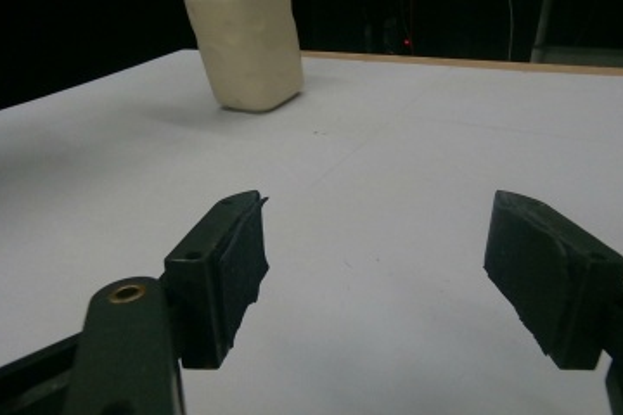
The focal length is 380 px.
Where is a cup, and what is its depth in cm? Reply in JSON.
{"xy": [248, 52], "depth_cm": 34.1}
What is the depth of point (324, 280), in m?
0.189
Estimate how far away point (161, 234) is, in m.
0.235
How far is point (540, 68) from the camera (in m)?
0.430
